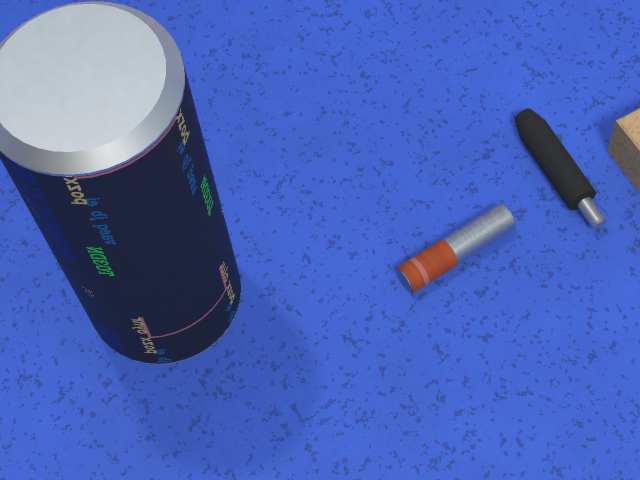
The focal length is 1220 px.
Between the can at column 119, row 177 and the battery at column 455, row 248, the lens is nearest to the can.
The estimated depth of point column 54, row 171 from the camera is 29.9 cm.
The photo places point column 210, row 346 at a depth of 41.2 cm.
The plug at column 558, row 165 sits 42.9 cm from the camera.
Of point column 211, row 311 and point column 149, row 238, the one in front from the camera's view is point column 149, row 238.
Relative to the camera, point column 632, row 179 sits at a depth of 43.4 cm.
